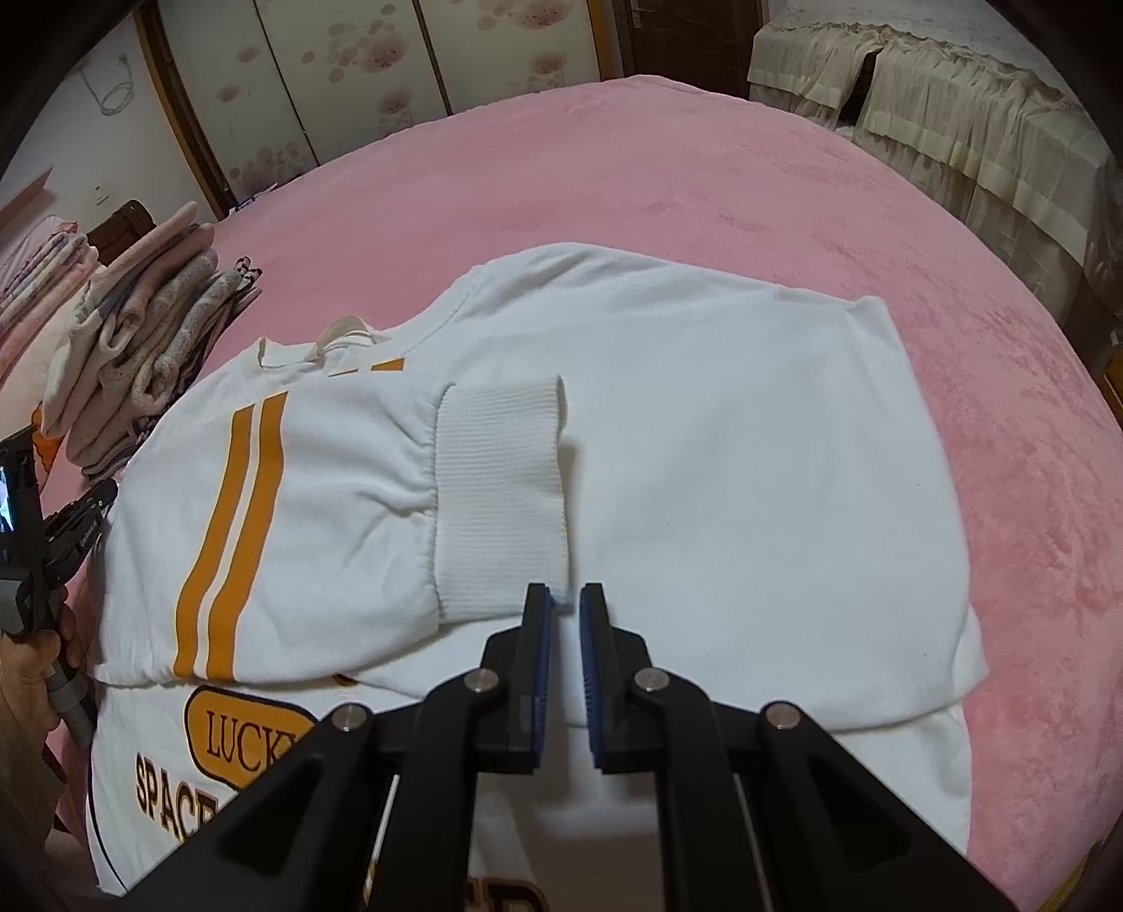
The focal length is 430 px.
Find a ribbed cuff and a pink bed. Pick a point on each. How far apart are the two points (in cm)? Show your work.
Ribbed cuff: at (502, 492), depth: about 13.6 cm
Pink bed: at (702, 190), depth: about 25.5 cm
Offset across the image: about 25.5 cm
Depth offset = 25.5 - 13.6 = 11.9 cm
Straight-line distance = sqrt(offset across the image^2 + depth offset^2) = sqrt(25.5^2 + 11.9^2) = 28.1 cm
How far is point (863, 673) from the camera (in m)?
0.092
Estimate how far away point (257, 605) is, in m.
0.130
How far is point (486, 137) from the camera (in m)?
0.513
